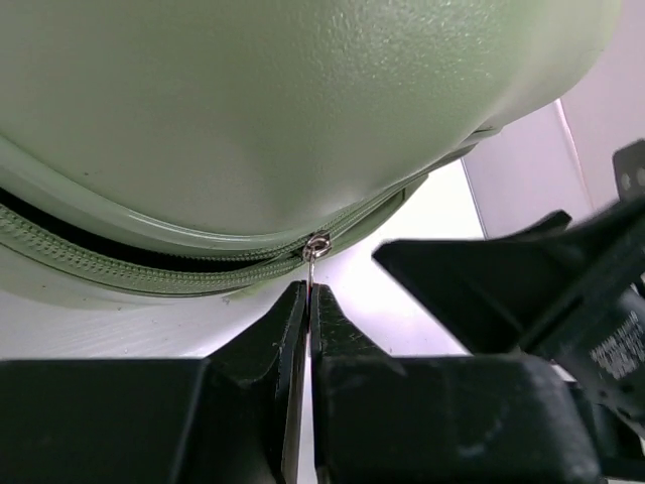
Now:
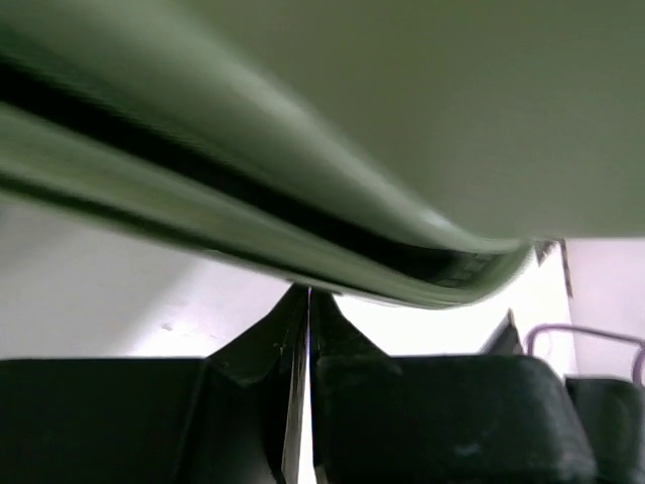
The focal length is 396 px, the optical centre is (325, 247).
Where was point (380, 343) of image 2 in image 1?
[381, 339]
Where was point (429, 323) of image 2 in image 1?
[419, 340]
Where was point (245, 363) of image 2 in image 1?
on the gripper
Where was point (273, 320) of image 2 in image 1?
on the gripper
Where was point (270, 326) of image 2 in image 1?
on the gripper
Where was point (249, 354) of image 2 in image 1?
on the gripper
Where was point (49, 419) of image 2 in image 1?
on the gripper
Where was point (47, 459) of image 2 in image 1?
on the gripper
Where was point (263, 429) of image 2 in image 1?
on the gripper
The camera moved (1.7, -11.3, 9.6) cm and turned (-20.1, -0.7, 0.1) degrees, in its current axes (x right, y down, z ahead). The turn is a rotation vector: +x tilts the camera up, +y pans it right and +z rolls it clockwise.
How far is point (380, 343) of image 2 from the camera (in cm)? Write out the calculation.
In image 1: (381, 339)
Lens distortion: small
Without the rotation = (381, 339) rotated by (20.1, 0.7, -0.1) degrees = (385, 198)
Shift in y = 198 − 343 = -145 px
Pixels from centre = 198 − 247 = -49 px
Depth = (focal length × move down − pixels from centre × move ahead) / shift = (396 × (-11.3) − (-49) × 9.6) / (-145) = (-4474.8 − (-470.4)) / (-145) = -4004.4 / (-145) = 27.6 cm
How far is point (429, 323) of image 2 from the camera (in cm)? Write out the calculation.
In image 1: (419, 340)
Lens distortion: small
Without the rotation = (419, 340) rotated by (20.1, 0.7, -0.1) degrees = (422, 199)
Shift in y = 199 − 323 = -124 px
Pixels from centre = 199 − 247 = -48 px
Depth = (focal length × move down − pixels from centre × move ahead) / shift = (396 × (-11.3) − (-48) × 9.6) / (-124) = (-4474.8 − (-460.8)) / (-124) = -4014 / (-124) = 32.4 cm
